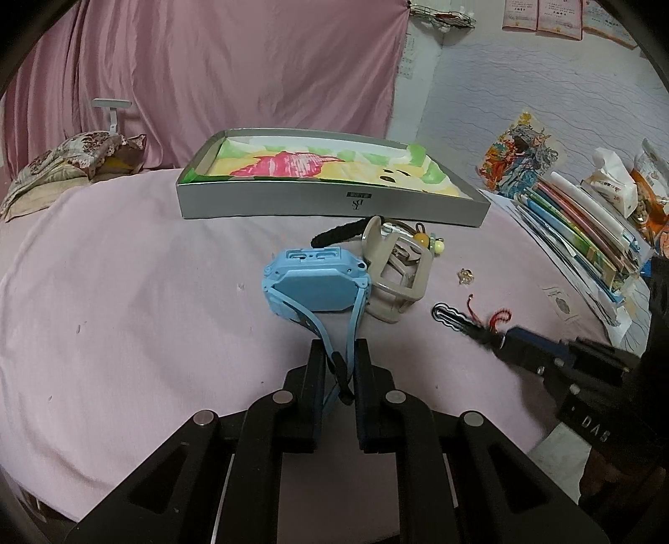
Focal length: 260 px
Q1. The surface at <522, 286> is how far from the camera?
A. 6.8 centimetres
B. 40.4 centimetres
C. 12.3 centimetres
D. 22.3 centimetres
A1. D. 22.3 centimetres

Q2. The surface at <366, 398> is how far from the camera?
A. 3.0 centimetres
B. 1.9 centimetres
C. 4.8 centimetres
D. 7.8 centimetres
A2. D. 7.8 centimetres

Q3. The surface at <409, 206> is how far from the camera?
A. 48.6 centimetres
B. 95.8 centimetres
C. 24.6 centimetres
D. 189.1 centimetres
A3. C. 24.6 centimetres

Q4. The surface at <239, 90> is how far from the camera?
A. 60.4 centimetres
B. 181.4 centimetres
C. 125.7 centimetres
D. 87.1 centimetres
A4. D. 87.1 centimetres

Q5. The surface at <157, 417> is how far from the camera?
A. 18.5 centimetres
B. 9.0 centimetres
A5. B. 9.0 centimetres

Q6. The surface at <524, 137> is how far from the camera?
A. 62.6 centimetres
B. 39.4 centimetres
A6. A. 62.6 centimetres

